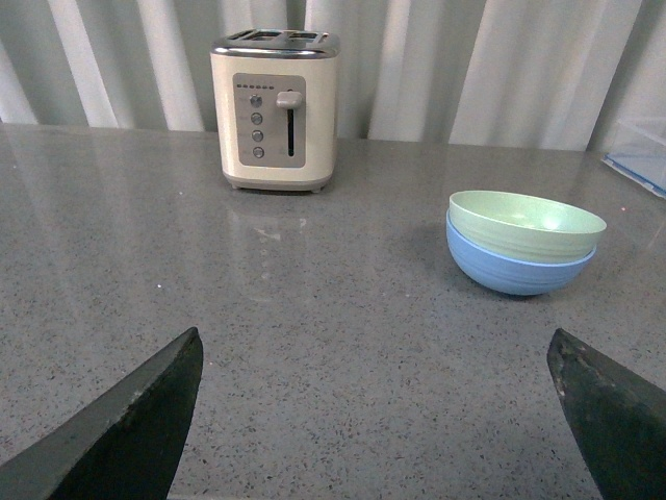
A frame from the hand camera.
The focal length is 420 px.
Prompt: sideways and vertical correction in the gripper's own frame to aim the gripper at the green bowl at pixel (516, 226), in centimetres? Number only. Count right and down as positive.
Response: [13.9, 7.6]

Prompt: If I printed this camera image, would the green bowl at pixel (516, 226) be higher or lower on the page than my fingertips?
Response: higher

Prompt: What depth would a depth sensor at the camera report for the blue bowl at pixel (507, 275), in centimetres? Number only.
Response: 35.1

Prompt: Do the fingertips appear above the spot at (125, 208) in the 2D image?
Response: no

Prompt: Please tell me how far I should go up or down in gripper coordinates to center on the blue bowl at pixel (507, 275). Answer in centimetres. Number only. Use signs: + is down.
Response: 12.1

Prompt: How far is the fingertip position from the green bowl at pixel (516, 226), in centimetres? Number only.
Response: 27.2

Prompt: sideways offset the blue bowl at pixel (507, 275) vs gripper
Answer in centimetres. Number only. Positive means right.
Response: 14.0

